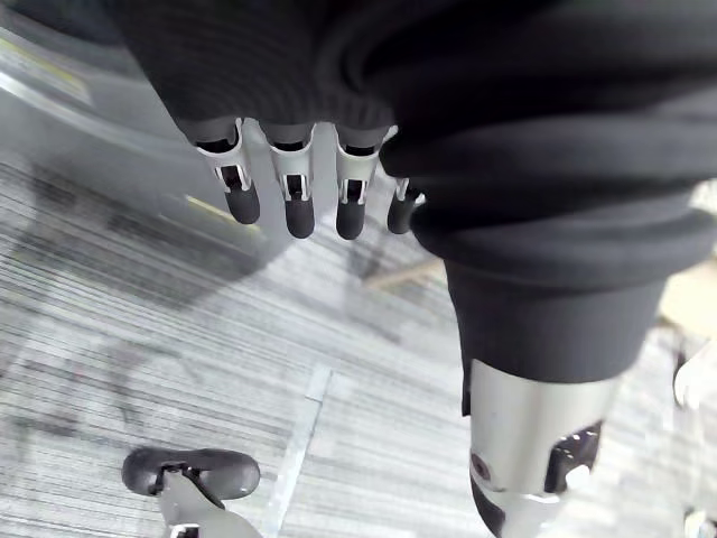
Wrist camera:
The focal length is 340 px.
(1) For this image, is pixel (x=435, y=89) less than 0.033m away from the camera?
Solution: Nope
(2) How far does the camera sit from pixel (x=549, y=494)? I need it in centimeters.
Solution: Approximately 6.4cm
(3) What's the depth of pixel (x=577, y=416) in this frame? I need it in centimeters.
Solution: Approximately 5.9cm
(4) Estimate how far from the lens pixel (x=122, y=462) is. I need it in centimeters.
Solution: Approximately 45.9cm
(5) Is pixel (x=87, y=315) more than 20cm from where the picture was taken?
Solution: Yep
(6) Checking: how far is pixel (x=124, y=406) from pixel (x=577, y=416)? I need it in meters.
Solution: Approximately 0.567m
